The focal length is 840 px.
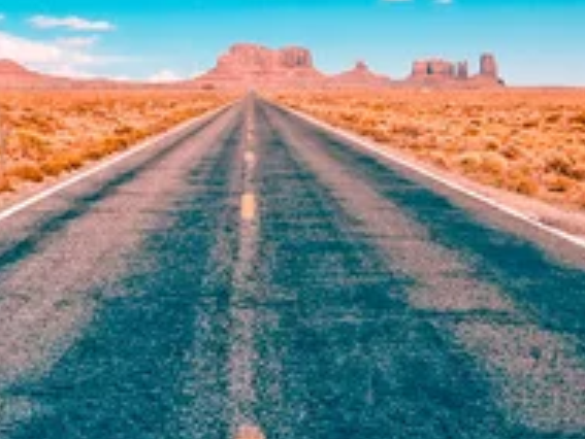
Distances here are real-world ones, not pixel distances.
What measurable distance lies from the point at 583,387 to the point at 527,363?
44cm

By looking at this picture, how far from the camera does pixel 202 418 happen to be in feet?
13.4

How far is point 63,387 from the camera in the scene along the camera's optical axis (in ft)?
14.8

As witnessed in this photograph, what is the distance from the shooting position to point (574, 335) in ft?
18.6

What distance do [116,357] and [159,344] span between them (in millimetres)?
343

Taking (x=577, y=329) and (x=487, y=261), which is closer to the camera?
(x=577, y=329)

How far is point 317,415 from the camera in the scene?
4173 mm

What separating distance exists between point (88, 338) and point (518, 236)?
5834mm

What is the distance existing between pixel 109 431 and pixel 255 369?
3.67ft

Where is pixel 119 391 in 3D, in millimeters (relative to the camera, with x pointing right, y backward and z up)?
(-932, -4477, -915)

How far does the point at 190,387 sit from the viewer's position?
14.8 ft

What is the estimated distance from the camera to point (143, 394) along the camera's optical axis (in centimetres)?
443

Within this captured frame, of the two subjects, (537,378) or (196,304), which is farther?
(196,304)

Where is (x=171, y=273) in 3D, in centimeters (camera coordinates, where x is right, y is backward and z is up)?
(-109, -747, -48)

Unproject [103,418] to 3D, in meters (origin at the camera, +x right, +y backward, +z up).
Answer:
(-0.93, -4.09, -0.97)

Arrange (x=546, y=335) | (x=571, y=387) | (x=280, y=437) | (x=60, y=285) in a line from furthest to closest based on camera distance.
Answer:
(x=60, y=285) → (x=546, y=335) → (x=571, y=387) → (x=280, y=437)

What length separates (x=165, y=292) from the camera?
6.77 metres

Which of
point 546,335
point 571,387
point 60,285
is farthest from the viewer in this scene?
point 60,285

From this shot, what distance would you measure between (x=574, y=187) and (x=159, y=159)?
32.5 ft

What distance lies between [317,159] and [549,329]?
1516cm

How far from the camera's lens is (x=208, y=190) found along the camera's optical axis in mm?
14042

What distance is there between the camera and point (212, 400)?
4.34m

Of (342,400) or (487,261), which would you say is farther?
(487,261)
